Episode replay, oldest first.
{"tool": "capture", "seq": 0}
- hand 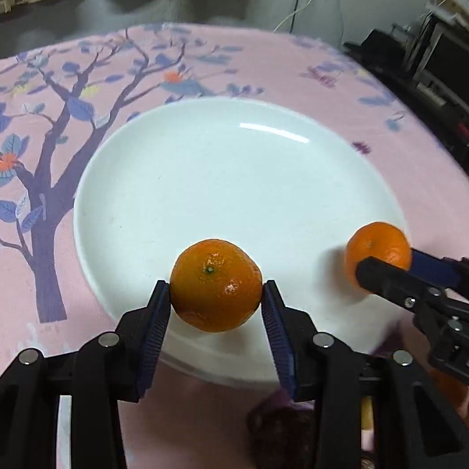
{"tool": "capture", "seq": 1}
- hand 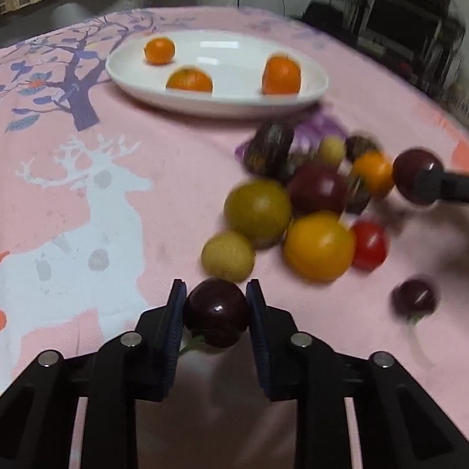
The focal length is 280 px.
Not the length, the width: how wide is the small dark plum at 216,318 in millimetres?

27 mm.

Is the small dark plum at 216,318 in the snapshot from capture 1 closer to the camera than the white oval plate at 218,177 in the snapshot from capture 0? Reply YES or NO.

YES.

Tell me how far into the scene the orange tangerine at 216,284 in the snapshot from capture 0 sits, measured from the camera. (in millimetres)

111 mm.

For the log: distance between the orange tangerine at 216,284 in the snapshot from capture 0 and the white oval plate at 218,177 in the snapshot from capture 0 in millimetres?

135 mm.

